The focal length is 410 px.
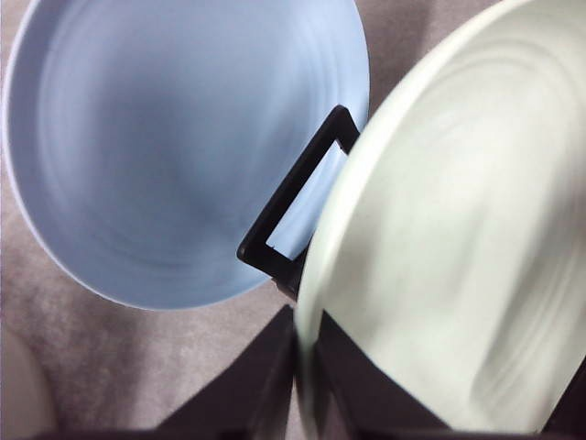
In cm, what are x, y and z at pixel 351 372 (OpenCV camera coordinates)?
(1.0, 3.1, 8.5)

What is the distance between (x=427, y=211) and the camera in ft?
0.47

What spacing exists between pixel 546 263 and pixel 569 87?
0.07 metres

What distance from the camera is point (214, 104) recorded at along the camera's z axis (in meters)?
0.23

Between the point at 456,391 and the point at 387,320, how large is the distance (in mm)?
53

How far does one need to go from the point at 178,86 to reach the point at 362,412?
0.610ft

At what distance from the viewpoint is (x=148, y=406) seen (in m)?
0.30

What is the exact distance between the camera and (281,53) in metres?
0.23

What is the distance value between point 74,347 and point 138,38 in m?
0.26

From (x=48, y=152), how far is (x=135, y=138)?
40mm

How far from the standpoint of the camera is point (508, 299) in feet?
0.58

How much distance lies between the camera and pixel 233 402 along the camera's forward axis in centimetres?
7.4

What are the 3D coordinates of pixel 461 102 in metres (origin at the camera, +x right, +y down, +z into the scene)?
(0.051, -0.037, 0.133)

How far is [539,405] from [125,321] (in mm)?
284

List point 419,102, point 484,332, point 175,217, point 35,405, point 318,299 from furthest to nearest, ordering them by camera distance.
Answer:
point 35,405
point 175,217
point 484,332
point 419,102
point 318,299

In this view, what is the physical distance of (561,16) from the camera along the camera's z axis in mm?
130

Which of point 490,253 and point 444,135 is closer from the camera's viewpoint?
point 444,135

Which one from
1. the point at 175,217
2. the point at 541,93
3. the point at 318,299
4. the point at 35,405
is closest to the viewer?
the point at 318,299

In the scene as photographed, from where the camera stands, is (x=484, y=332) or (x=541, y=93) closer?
(x=541, y=93)

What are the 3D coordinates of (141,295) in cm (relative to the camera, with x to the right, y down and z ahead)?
(-8.4, 4.0, 21.9)

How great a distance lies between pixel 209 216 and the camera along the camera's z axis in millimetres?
250

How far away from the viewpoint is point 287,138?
0.846 ft

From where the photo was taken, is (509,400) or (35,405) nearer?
(509,400)
